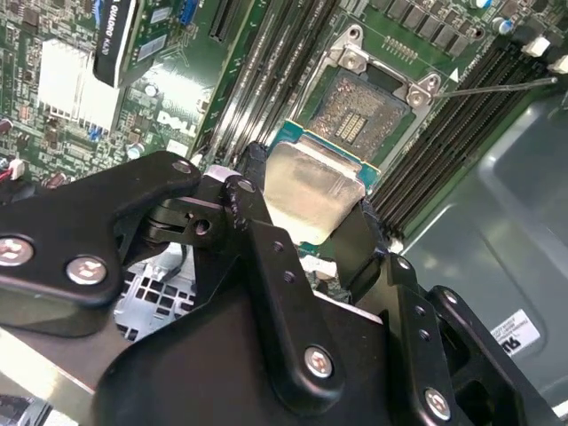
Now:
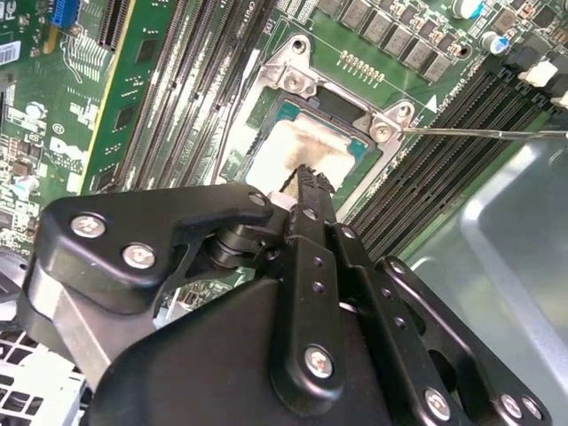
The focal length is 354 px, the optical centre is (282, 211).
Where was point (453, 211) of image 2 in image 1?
[473, 164]
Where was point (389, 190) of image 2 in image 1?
[420, 147]
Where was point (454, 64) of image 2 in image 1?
[471, 43]
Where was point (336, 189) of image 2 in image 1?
[379, 147]
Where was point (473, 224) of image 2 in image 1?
[490, 174]
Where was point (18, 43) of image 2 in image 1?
[165, 35]
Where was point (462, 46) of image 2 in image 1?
[477, 29]
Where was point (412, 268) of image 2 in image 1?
[439, 214]
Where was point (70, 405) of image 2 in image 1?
hidden
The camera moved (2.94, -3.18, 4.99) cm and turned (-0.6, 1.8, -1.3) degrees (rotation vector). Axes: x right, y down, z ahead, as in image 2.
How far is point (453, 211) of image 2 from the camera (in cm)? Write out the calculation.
Match in image 1: (473, 164)
Lens distortion: small
With the camera's turn undone = (473, 164) rotated by (0.6, -1.8, 1.3) degrees = (460, 165)
Shift in y = 165 - 211 = -46 px
Pixels from centre = 165 - 211 = -46 px
Depth = (focal length * move down - pixels from centre * move ahead) / shift = (354 * (-3.18) - (-46) * 4.99) / (-46) = (-1125.72 - (-229.54)) / (-46) = -896.18 / (-46) = 19.5 cm
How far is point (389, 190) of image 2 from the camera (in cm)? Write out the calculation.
Match in image 1: (420, 147)
Lens distortion: small
With the camera's turn undone = (420, 147) rotated by (0.6, -1.8, 1.3) degrees = (409, 147)
Shift in y = 147 - 190 = -43 px
Pixels from centre = 147 - 211 = -64 px
Depth = (focal length * move down - pixels from centre * move ahead) / shift = (354 * (-3.18) - (-64) * 4.99) / (-43) = (-1125.72 - (-319.36)) / (-43) = -806.36 / (-43) = 18.8 cm
